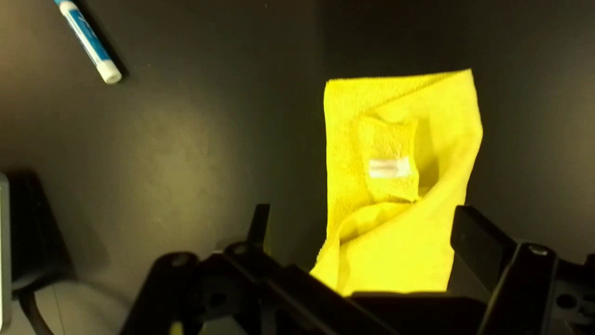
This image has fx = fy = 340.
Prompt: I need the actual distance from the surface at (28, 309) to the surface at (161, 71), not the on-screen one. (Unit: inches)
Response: I'd say 15.0 in.

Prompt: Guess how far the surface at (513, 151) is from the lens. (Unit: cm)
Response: Estimated at 31.2 cm.

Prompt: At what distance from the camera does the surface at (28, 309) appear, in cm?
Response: Somewhere near 46.5 cm.

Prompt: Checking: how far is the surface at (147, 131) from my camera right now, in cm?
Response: Close to 38.8 cm.

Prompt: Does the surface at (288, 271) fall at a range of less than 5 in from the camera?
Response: Yes.

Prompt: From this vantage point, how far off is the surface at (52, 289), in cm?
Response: The depth is 46.2 cm.

